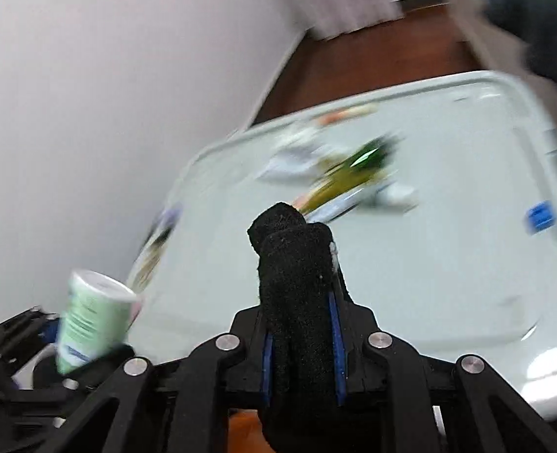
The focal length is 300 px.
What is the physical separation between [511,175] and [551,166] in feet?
0.165

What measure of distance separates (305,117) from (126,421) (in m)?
0.506

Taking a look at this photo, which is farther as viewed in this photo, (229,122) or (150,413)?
(229,122)

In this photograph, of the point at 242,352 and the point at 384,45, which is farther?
the point at 384,45

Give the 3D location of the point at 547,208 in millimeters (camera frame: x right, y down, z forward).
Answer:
(243, -12, 193)

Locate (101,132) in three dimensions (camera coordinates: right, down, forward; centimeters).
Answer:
(-48.8, -24.4, 69.1)

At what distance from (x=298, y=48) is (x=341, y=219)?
1.741 m

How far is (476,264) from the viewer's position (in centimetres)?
22.2

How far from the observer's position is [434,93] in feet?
1.217

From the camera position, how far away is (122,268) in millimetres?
739

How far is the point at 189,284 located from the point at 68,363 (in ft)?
0.880

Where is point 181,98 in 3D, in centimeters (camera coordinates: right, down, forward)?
(-34.4, -43.6, 94.4)

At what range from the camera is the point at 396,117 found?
385 mm

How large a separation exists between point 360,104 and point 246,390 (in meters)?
0.457

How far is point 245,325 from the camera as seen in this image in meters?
0.092

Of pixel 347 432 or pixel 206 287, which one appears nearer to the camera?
pixel 347 432

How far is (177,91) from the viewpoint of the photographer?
3.039 feet

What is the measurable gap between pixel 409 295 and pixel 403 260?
37 millimetres

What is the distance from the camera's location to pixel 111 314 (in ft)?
0.496

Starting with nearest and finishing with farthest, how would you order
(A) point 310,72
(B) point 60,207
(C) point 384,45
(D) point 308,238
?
(D) point 308,238 → (B) point 60,207 → (C) point 384,45 → (A) point 310,72

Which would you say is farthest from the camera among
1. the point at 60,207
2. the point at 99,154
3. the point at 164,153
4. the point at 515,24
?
the point at 164,153

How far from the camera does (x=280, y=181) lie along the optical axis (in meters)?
0.436

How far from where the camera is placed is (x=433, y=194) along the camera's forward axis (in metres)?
0.288
